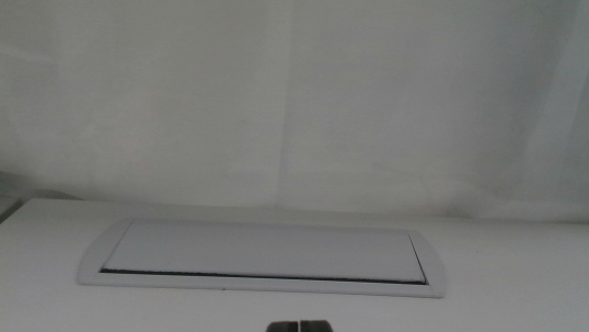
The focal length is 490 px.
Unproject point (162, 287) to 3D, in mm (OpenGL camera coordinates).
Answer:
(-112, -104, -430)

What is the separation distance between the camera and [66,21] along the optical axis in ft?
1.637

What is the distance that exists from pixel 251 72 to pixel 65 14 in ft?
0.608

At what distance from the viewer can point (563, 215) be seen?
58.8 cm

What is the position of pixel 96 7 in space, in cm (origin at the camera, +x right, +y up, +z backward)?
(-18.9, 15.3, -49.1)

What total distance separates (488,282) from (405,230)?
0.111 meters

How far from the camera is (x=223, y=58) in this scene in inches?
19.92

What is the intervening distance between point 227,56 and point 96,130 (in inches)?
6.71

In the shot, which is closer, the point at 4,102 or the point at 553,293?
the point at 553,293

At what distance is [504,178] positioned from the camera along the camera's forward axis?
56.8 cm

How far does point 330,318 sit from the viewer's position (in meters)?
0.402

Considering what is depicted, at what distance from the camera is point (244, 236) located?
517mm

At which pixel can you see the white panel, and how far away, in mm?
(263, 258), 481 mm

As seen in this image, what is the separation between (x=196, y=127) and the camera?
0.544 m

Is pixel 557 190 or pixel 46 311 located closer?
pixel 46 311

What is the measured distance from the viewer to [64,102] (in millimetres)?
539

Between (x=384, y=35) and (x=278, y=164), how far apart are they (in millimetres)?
182

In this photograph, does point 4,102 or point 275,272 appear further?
point 4,102
